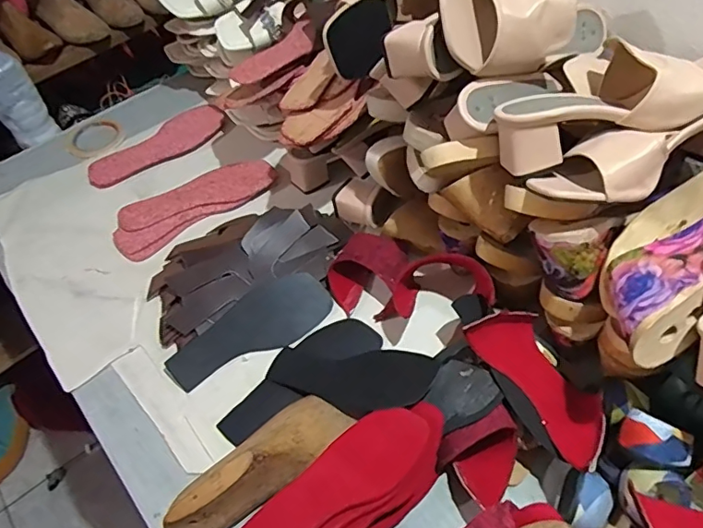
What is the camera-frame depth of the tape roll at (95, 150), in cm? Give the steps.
Edges: (67, 148), (119, 126)
Actual size parallel to the image plane ~ 10.1 cm
Size in the image = sqrt((119 - 67)**2 + (148 - 126)**2) = 56 px
Focal length ~ 530 px
Depth = focal length * actual size / size in the image = 530 * 10.1 / 56 = 95.6 cm
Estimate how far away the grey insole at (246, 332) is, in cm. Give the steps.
Edges: (165, 371), (327, 291)
Actual size parallel to the image plane ~ 22.7 cm
Size in the image = sqrt((327 - 165)**2 + (371 - 291)**2) = 181 px
Depth = focal length * actual size / size in the image = 530 * 22.7 / 181 = 66.5 cm
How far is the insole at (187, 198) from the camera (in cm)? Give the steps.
Edges: (117, 216), (276, 173)
Actual size parallel to the image plane ~ 25.6 cm
Size in the image = sqrt((276 - 117)**2 + (216 - 173)**2) = 165 px
Depth = focal length * actual size / size in the image = 530 * 25.6 / 165 = 82.2 cm
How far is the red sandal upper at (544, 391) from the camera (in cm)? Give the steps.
Edges: (474, 322), (593, 468)
Actual size parallel to the image plane ~ 19.1 cm
Size in the image = sqrt((593 - 474)**2 + (468 - 322)**2) = 188 px
Depth = focal length * actual size / size in the image = 530 * 19.1 / 188 = 53.8 cm
